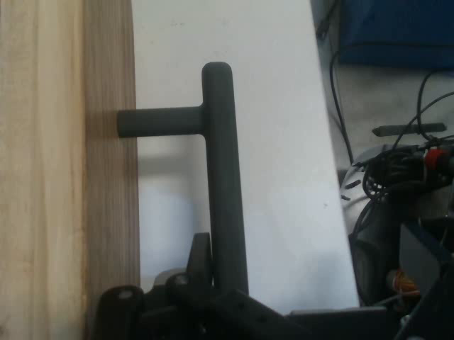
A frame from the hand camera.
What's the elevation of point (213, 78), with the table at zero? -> Its height is 8.4cm.
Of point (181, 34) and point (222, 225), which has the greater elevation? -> It's point (222, 225).
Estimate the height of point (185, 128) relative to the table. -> It's 7.7cm up.
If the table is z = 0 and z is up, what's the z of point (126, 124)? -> It's 8.0cm up.
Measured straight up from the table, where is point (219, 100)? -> It's 8.4cm up.
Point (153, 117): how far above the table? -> It's 7.9cm up.
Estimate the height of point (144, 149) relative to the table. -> Its height is 0.0cm.
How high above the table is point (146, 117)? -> Its height is 8.0cm.
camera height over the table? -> It's 26.2cm up.
